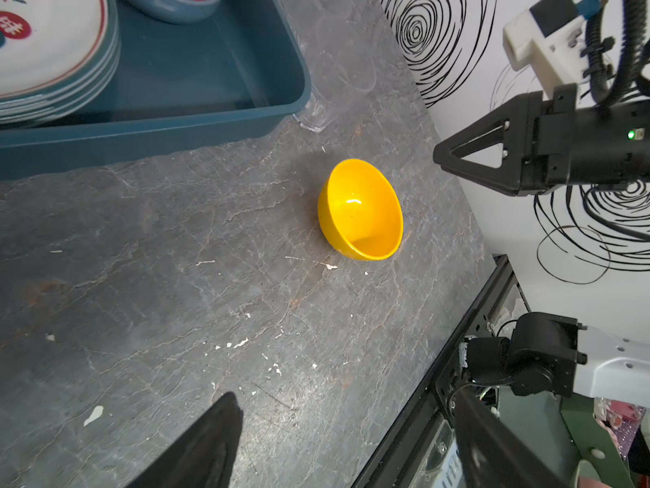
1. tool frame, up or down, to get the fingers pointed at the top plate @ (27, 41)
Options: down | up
up
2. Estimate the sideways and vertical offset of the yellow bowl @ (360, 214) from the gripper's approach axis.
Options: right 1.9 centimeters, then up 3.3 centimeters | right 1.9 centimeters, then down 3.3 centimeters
right 1.9 centimeters, then down 3.3 centimeters
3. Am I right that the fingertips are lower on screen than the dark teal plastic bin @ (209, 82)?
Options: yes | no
yes
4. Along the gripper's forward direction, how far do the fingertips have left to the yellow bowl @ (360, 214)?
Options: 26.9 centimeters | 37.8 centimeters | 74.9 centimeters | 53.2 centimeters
26.9 centimeters
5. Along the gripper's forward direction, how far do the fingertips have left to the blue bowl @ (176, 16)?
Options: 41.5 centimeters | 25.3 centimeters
25.3 centimeters
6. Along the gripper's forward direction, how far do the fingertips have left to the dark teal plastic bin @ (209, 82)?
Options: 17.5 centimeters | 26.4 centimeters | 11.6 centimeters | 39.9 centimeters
26.4 centimeters
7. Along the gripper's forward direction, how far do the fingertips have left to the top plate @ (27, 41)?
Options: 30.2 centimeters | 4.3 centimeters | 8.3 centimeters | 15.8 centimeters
15.8 centimeters
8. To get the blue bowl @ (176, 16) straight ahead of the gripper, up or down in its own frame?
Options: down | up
up
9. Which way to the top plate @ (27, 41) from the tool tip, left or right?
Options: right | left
left
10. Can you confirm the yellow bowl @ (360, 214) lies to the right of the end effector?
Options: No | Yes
Yes
